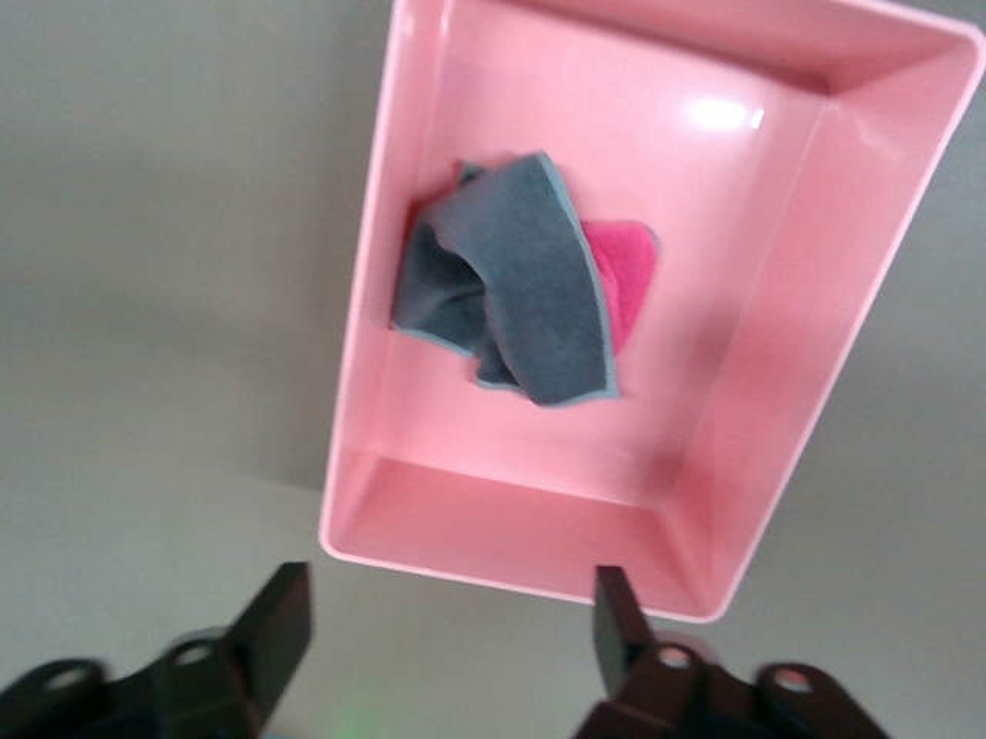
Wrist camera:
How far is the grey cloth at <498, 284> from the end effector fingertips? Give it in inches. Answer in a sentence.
From the fingertips, the distance to the grey cloth at <498, 284> comes to 7.7in.
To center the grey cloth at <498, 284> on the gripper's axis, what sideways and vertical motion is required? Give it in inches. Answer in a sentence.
The in-plane displacement from the gripper axis to the grey cloth at <498, 284> amounts to 0.5in right and 3.5in up.
